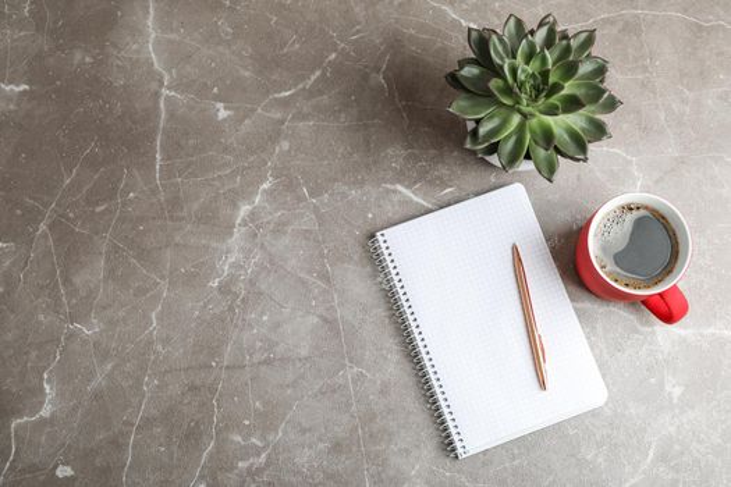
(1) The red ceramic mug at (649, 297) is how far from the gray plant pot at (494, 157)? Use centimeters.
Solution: 17.8 cm
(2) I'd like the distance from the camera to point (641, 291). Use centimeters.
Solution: 89.1 cm
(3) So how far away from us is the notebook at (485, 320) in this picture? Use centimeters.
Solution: 93.8 cm
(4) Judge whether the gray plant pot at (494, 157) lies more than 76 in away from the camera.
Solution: no
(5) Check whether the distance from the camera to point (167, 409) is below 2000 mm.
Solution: yes
